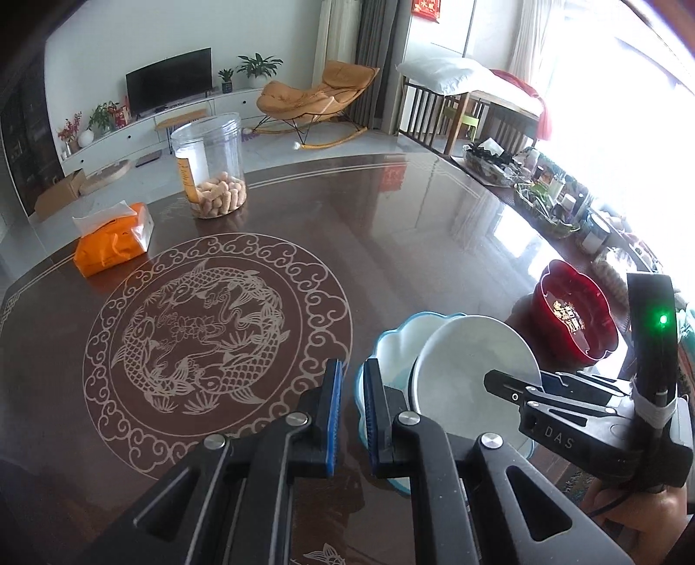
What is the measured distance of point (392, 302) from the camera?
319 mm

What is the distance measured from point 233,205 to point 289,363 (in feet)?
0.94

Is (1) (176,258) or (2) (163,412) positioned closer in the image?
(2) (163,412)

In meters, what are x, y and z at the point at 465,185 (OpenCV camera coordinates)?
(0.276, -0.273, 0.561)

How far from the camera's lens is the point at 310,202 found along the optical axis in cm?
43.1

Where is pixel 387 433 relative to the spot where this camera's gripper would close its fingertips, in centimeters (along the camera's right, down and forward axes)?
(1.1, 0.5, -6.0)

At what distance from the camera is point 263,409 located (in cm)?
22.5

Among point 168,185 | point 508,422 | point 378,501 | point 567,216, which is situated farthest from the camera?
point 168,185

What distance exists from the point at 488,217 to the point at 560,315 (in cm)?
26.3

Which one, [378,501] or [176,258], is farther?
[176,258]

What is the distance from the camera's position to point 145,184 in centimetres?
142.4

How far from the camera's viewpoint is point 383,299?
320 mm

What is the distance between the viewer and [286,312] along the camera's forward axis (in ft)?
0.96

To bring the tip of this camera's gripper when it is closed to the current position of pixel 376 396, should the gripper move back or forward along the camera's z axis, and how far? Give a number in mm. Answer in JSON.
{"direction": "back", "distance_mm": 45}

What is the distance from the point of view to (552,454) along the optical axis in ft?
0.67

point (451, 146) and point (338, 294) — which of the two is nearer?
point (338, 294)

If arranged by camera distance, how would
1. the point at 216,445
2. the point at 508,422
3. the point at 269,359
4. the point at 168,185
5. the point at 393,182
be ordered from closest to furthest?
the point at 216,445, the point at 508,422, the point at 269,359, the point at 393,182, the point at 168,185

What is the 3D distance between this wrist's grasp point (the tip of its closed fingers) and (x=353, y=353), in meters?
0.14

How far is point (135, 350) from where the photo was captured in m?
0.23

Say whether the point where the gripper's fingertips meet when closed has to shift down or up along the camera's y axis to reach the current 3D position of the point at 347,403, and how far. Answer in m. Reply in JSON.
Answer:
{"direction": "down", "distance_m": 0.064}

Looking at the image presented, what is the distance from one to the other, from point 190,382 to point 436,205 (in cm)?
49.0

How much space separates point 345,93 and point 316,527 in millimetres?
2263

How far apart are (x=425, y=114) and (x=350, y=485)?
99.42 inches

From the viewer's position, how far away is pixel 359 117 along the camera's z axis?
2.16 meters

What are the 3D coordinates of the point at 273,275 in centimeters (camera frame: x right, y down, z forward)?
(-9.7, -2.9, 32.5)

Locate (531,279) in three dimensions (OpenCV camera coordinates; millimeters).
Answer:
(307, -32, 381)

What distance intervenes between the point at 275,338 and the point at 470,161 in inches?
34.61
